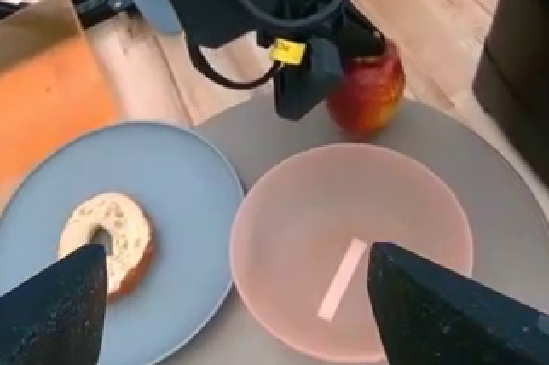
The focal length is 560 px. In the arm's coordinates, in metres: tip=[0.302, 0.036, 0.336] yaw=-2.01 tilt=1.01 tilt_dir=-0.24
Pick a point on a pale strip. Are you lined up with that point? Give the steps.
Pale strip: at (341, 277)
Spot straight below the gripper: below the picture
Gap right in the picture ≈ 0.009 m
Gap up in the picture ≈ 0.147 m
Picture right, in the arm's axes = (cos(yaw), sin(yaw)) = (cos(-2.01), sin(-2.01)) = (-0.425, -0.905)
Picture up, in the arm's axes = (-sin(yaw), cos(yaw)) = (0.905, -0.425)
Move = gap right · picture right + gap up · picture up = 0.009 · (-0.425, -0.905) + 0.147 · (0.905, -0.425) = (0.129, -0.071) m
Goal = tip + move = (0.302, 0.036) + (0.129, -0.071) = (0.431, -0.035) m
Length of the move = √(0.129² + (-0.071)²) = 0.147 m
Lined up (within 0.02 m)? 0.147 ≥ 0.02, so no
